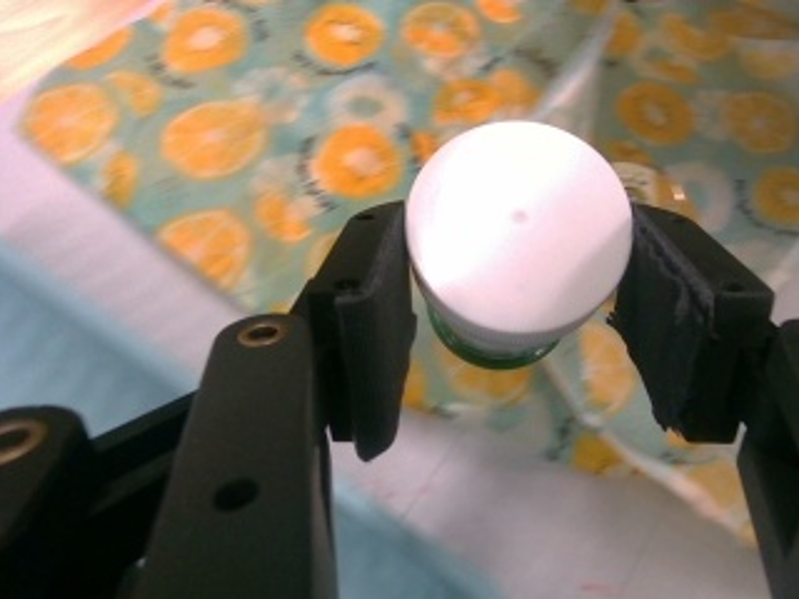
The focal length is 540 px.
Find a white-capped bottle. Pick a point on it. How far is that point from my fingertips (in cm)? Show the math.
Where the fingertips would meet: at (503, 275), depth ~ 10.8 cm
White-capped bottle: at (518, 245), depth ~ 8.7 cm
Ahead = object depth - fingertip depth = 8.7 - 10.8 = -2.1 cm
Right of the fingertips ~ 0.1 cm
Down from the fingertips ~ -0.4 cm
Distance = sqrt(ahead**2 + right**2 + down**2) = sqrt((-2.1)**2 + 0.1**2 + (-0.4)**2) = 2.1 cm
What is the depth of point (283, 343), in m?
0.07
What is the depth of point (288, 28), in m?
0.32
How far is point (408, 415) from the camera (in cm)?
24.0
